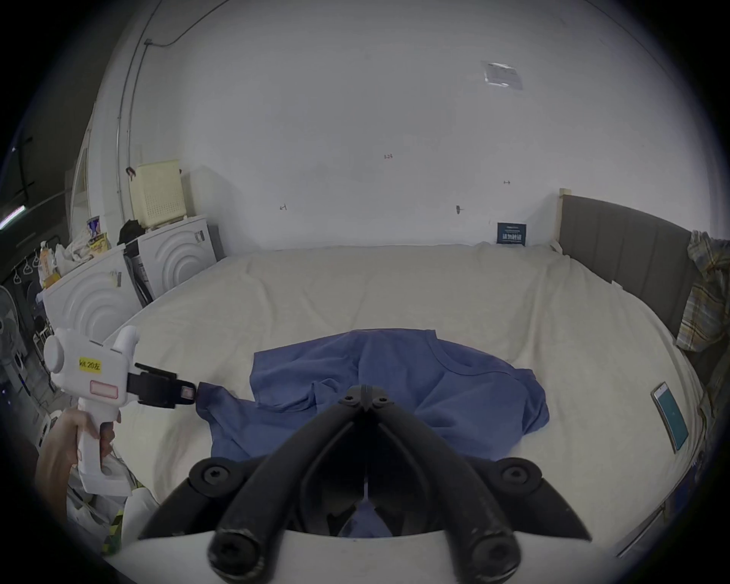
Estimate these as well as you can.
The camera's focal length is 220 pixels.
The spot at (x=287, y=226) — depth? Use inches. about 48.6 in
The spot at (x=293, y=253) — depth? Use inches. about 42.8 in
The spot at (x=194, y=188) — depth? Use inches. about 49.2 in
The spot at (x=367, y=321) — depth? Use inches. about 18.8 in
The spot at (x=474, y=138) — depth? Use inches. about 31.7 in
The spot at (x=252, y=230) — depth? Use inches. about 51.3 in
